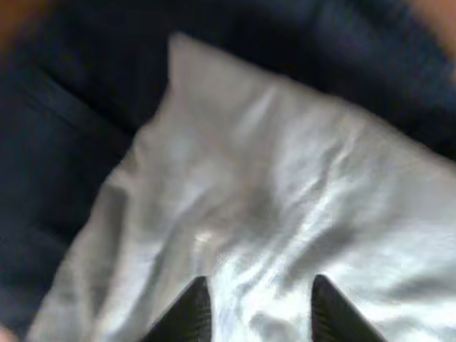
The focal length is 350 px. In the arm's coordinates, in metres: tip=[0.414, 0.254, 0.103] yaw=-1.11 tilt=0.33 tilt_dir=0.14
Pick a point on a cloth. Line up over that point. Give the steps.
Cloth: pixel (268, 190)
Spot straight below the gripper: (243, 205)
Offset right in the picture ≈ 0.014 m
Offset up in the picture ≈ 0.009 m
Picture right, in the arm's axes = (cos(yaw), sin(yaw)) = (cos(-1.11), sin(-1.11)) = (0.445, -0.896)
Picture up, in the arm's axes = (-sin(yaw), cos(yaw)) = (0.896, 0.445)
Move = offset right * picture right + offset up * picture up = 0.014 * (0.445, -0.896) + 0.009 * (0.896, 0.445) = (0.014, -0.009) m
New position = tip + move = (0.414, 0.254) + (0.014, -0.009) = (0.428, 0.245) m
Length of the move = sqrt(0.014^2 + (-0.009)^2) = 0.017 m
Lined up before moving (within 0.02 m)? 0.017 < 0.02, so yes
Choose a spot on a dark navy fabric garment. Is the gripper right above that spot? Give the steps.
Dark navy fabric garment: pixel (17, 159)
Spot straight below the gripper: (243, 205)
Offset right in the picture ≈ -0.106 m
Offset up in the picture ≈ 0.027 m
Picture right, in the arm's axes = (cos(yaw), sin(yaw)) = (cos(-1.11), sin(-1.11)) = (0.445, -0.896)
Picture up, in the arm's axes = (-sin(yaw), cos(yaw)) = (0.896, 0.445)
Move = offset right * picture right + offset up * picture up = -0.106 * (0.445, -0.896) + 0.027 * (0.896, 0.445) = (-0.023, 0.107) m
New position = tip + move = (0.414, 0.254) + (-0.023, 0.107) = (0.391, 0.361) m
Length of the move = sqrt((-0.023)^2 + 0.107^2) = 0.109 m
Lined up (within 0.02 m)? 0.109 >= 0.02, so no
